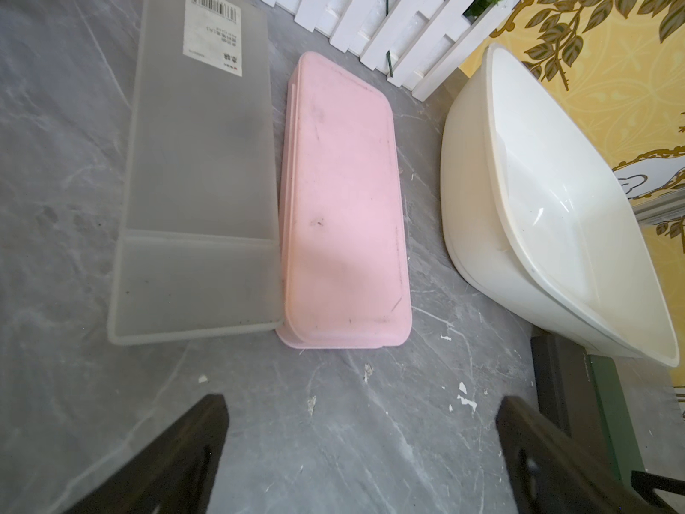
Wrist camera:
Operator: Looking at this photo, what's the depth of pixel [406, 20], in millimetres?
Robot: Roughly 255 mm from the viewpoint.
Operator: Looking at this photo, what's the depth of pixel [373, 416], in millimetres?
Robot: Roughly 189 mm from the viewpoint.
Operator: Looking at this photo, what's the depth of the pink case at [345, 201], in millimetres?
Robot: Roughly 189 mm from the viewpoint.
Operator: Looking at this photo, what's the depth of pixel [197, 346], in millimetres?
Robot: Roughly 151 mm from the viewpoint.
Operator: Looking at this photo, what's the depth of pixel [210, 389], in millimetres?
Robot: Roughly 149 mm from the viewpoint.
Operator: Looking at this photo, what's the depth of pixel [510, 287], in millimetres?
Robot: Roughly 235 mm from the viewpoint.
